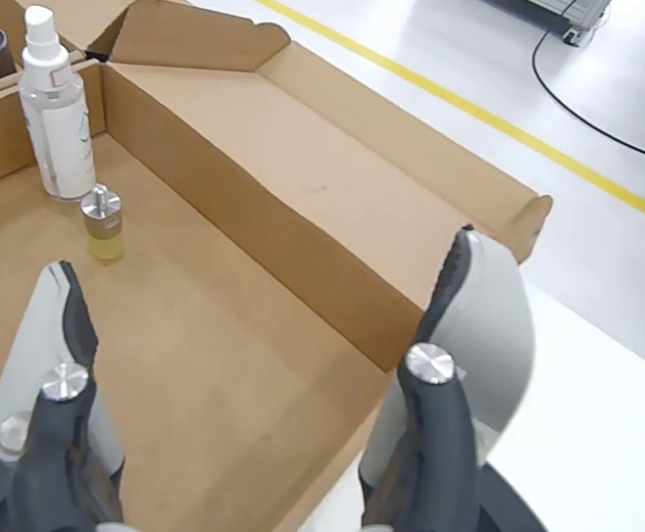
Comparing the small capped jar located at (103, 225) and the point at (270, 120), the more distant object is the point at (270, 120).
From the lens, the point at (276, 82) is about 51.5 cm away.
The spray bottle located at (59, 117) sits 28.2 cm from the camera.
The image puts the point at (348, 296) at a depth of 31.9 cm.
